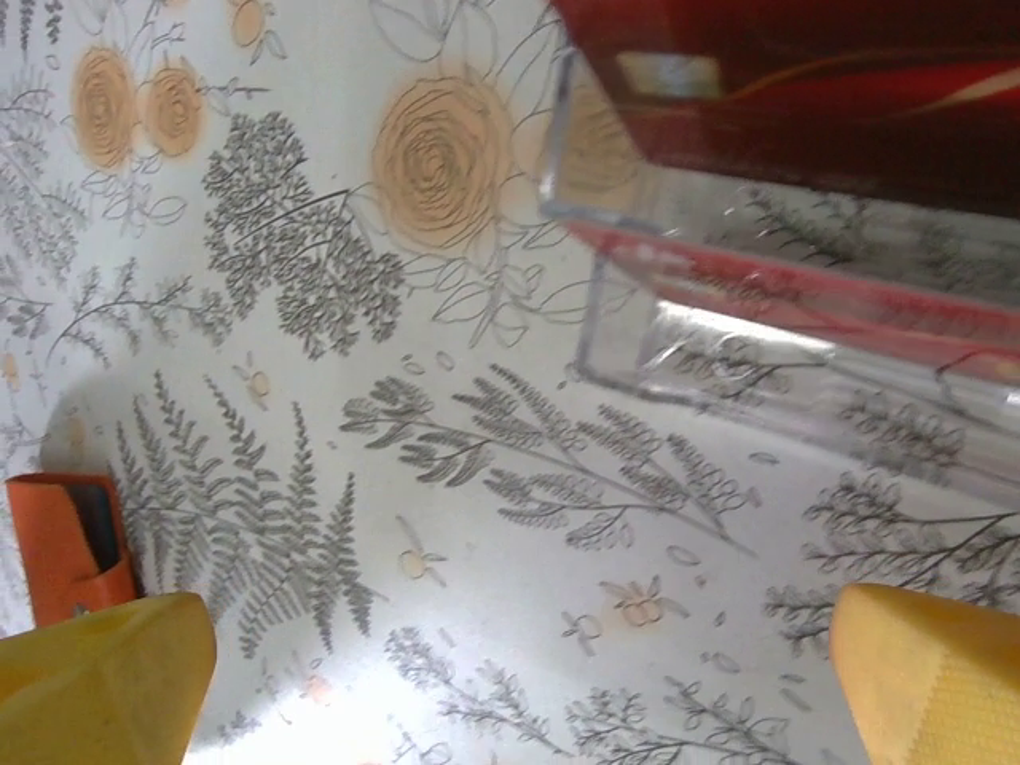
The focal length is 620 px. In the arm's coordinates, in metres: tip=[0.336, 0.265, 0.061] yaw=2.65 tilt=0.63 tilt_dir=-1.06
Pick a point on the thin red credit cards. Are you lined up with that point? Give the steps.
Thin red credit cards: at (829, 80)
Going straight down, the gripper lands at: (636, 524)
Error right in the image ~ 0.040 m
Error up in the image ~ 0.068 m
Image right, in the arm's axes = (cos(yaw), sin(yaw)) = (cos(2.65), sin(2.65)) = (-0.882, 0.472)
Image up, in the arm's axes = (-sin(yaw), cos(yaw)) = (-0.472, -0.882)
Move = error right * image right + error up * image up = 0.040 * (-0.882, 0.472) + 0.068 * (-0.472, -0.882) = (-0.067, -0.041) m
New position = tip + move = (0.336, 0.265) + (-0.067, -0.041) = (0.269, 0.224) m
Length of the move = sqrt((-0.067)**2 + (-0.041)**2) = 0.079 m
Lined up (within 0.02 m)? 0.079 >= 0.02, so no
